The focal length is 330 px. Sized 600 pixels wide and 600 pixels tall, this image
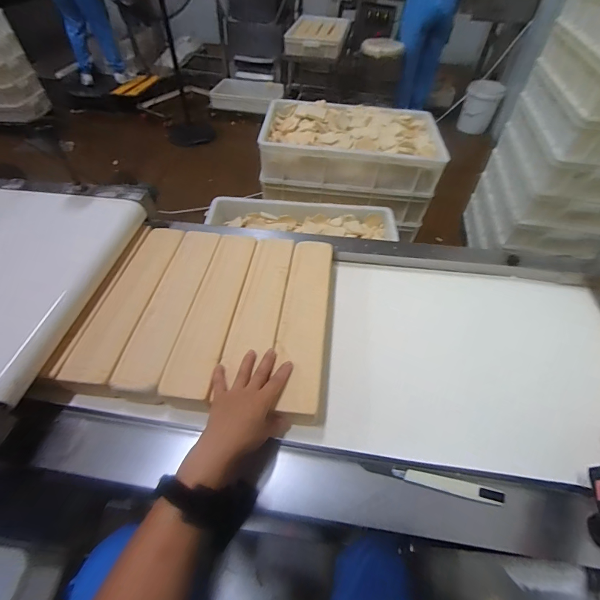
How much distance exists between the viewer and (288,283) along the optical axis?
61.1 centimetres

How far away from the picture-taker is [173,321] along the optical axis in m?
0.563

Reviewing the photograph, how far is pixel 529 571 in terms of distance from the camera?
1.520 ft

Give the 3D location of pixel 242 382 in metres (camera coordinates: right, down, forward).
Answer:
(-0.083, 0.119, 0.478)

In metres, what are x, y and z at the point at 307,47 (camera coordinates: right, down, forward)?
(0.053, -1.716, 2.240)

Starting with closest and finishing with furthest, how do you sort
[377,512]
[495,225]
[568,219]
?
[377,512], [568,219], [495,225]

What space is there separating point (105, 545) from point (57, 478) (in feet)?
0.988

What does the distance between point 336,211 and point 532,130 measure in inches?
36.91

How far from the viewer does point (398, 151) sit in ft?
3.826

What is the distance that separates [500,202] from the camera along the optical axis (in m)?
1.651

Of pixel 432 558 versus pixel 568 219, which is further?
pixel 568 219

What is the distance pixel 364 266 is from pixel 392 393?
26.6 cm

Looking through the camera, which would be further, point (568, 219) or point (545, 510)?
point (568, 219)

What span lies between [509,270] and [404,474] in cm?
48.8

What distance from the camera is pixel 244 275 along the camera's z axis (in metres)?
0.629

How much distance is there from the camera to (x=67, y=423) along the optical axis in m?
0.506

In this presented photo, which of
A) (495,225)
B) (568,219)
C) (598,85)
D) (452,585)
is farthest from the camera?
(495,225)

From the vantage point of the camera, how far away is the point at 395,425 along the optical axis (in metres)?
0.640

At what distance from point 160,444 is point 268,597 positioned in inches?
35.21

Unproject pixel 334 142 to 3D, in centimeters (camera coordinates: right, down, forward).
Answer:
(12.3, -55.5, 116.7)

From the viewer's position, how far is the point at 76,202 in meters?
0.720

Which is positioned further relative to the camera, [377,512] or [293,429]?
[293,429]

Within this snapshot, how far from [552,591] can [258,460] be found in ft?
1.409
